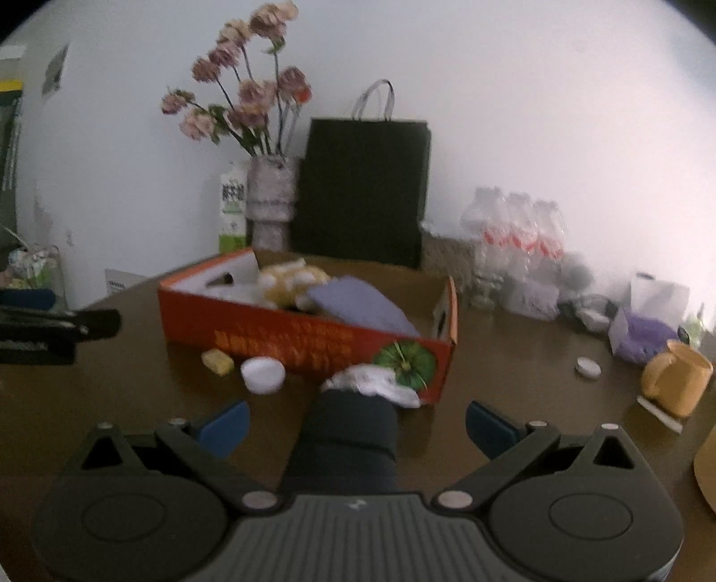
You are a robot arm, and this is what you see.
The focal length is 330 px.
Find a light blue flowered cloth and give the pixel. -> No light blue flowered cloth in this image
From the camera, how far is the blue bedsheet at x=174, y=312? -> Can't see any blue bedsheet
What's the distance from my viewpoint to the surface at x=343, y=57? -> ~60.9 centimetres
At which pixel can you see any cap, and how far away, in cm? -> x=263, y=375, 30.4 centimetres
